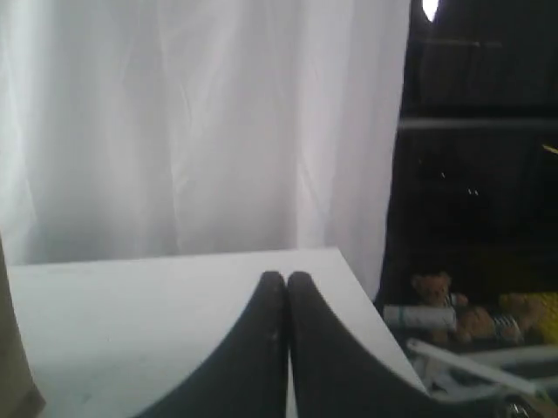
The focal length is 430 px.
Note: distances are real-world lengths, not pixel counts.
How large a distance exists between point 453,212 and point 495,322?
2.698 ft

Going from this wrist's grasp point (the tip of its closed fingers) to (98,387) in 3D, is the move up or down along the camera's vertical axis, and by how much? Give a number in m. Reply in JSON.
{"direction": "down", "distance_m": 0.193}

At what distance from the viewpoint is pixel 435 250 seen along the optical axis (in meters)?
2.222

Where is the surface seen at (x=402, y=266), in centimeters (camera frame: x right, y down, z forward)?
(59.0, 35.9, 204.3)

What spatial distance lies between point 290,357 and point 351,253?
0.826 meters

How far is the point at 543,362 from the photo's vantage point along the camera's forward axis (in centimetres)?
148.1

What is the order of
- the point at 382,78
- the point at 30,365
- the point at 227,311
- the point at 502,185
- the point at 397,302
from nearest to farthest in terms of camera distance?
the point at 30,365 < the point at 227,311 < the point at 382,78 < the point at 397,302 < the point at 502,185

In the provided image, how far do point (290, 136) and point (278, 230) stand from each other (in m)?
0.198

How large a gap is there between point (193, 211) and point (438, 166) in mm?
1771

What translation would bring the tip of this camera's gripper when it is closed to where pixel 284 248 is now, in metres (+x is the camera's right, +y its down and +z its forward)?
(0.015, 0.087, 0.770)

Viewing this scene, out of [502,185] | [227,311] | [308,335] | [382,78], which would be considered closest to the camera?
[308,335]

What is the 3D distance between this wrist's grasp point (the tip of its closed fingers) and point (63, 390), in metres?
0.485

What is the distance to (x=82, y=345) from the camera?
0.564 metres

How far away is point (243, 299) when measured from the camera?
674 millimetres

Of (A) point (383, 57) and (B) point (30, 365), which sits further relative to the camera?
(A) point (383, 57)

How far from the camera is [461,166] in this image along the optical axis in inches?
90.28

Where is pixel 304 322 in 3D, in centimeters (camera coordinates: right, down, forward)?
(0.5, 2.7, 8.8)

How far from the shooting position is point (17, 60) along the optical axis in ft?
2.299

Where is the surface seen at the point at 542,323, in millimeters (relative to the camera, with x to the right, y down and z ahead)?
(1004, 502, 1644)

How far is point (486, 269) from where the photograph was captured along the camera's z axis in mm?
2079

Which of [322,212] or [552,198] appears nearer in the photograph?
[322,212]

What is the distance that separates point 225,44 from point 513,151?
6.648 feet

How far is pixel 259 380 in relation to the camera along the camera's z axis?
6.9cm

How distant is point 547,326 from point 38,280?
172.2 cm

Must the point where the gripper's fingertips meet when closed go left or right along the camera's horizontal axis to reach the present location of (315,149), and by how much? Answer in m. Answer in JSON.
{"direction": "right", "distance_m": 0.071}

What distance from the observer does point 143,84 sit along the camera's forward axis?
0.739 metres

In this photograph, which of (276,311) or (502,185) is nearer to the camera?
(276,311)
